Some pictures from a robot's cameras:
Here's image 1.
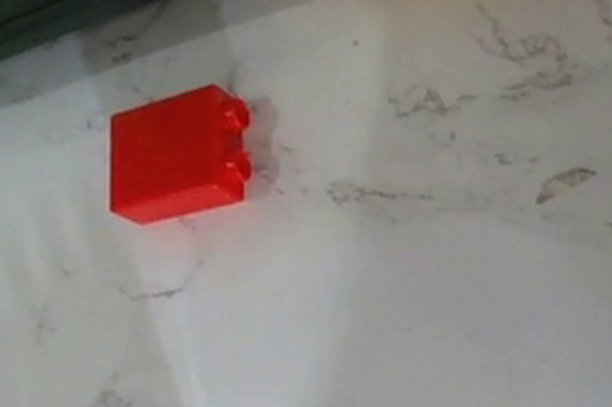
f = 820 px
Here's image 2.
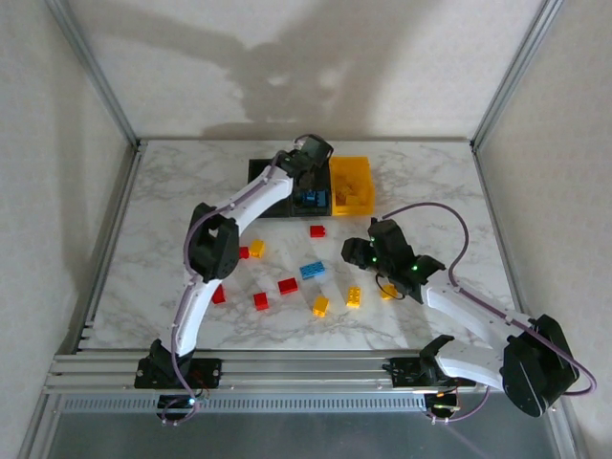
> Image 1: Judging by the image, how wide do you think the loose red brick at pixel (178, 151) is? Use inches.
Roughly 1.6 in
